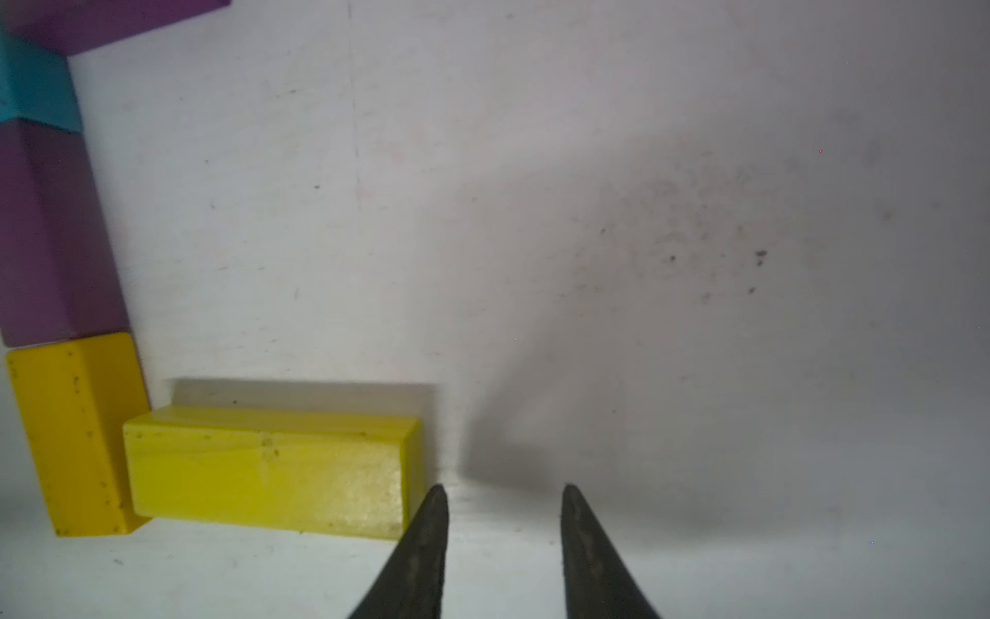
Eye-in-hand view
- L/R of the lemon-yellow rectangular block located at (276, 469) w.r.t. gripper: left
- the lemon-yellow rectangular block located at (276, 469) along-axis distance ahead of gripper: 0.6 cm
